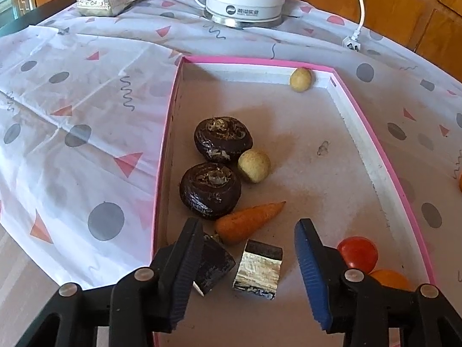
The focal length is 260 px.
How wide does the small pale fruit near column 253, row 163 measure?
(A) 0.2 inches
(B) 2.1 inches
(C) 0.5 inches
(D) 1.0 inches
D
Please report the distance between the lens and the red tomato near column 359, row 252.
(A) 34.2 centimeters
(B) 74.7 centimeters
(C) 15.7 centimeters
C
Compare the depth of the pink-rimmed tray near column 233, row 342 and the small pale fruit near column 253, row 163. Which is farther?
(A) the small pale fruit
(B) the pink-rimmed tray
A
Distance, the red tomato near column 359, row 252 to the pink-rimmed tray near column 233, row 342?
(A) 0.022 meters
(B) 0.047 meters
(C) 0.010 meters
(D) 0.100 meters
D
